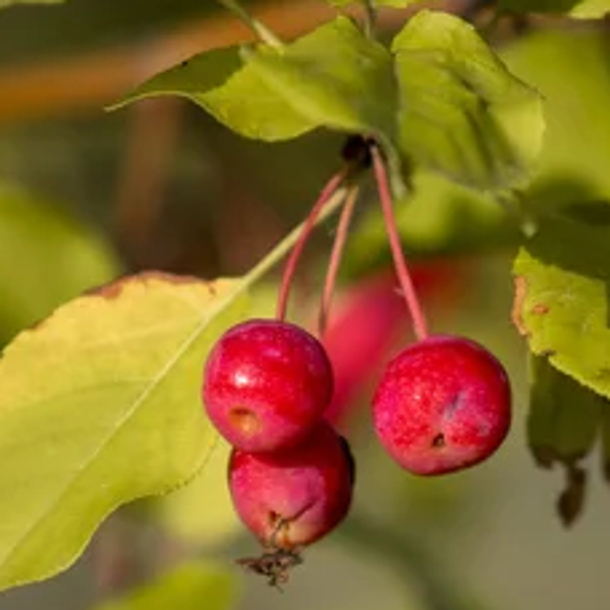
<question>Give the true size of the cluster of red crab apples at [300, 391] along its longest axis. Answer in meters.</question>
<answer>Around 0.044 meters long.</answer>
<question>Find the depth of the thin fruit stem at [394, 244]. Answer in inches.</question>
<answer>11.6 inches, roughly.</answer>
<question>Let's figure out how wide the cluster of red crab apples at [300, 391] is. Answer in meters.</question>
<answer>Something like 0.028 meters.</answer>
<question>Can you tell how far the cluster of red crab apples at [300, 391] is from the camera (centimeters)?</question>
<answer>Maybe 28.8 centimeters.</answer>
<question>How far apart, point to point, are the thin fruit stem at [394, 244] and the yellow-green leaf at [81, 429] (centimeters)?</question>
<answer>Estimated: 3.8 centimeters.</answer>
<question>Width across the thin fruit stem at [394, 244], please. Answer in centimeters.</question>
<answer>I'd put it at 0.1 centimeters.</answer>
